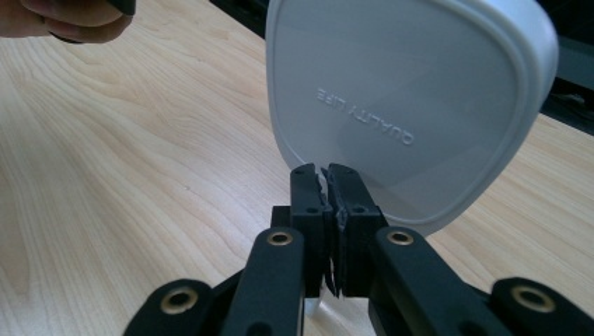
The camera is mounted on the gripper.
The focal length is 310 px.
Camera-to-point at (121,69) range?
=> roughly 35.6 centimetres
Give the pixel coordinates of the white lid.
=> (406,105)
